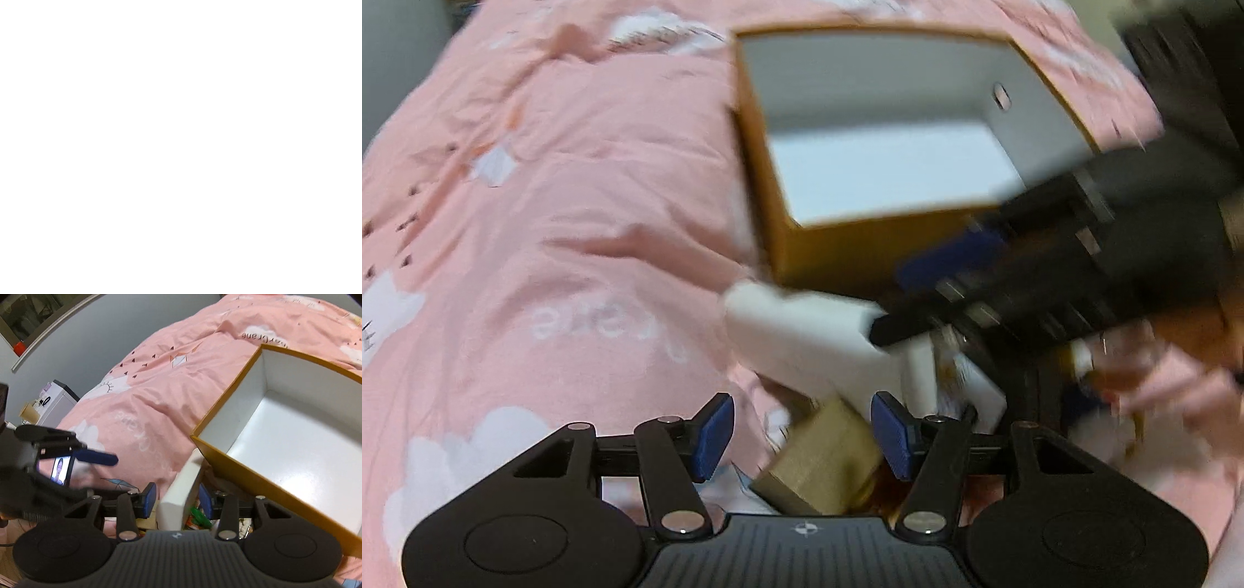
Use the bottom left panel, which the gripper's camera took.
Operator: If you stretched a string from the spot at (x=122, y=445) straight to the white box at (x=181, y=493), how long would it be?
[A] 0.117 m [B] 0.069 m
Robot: [A]
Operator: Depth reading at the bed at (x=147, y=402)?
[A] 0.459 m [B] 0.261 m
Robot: [B]
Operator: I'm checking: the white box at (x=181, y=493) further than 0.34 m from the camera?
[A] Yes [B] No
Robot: [B]
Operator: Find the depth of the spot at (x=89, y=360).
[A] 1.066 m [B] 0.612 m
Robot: [A]
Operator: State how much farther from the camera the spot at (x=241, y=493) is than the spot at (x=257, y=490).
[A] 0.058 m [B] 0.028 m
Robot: [A]
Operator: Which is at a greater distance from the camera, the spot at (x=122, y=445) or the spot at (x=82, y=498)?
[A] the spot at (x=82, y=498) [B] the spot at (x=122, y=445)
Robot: [B]
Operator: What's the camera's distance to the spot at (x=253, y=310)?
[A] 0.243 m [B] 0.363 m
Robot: [B]
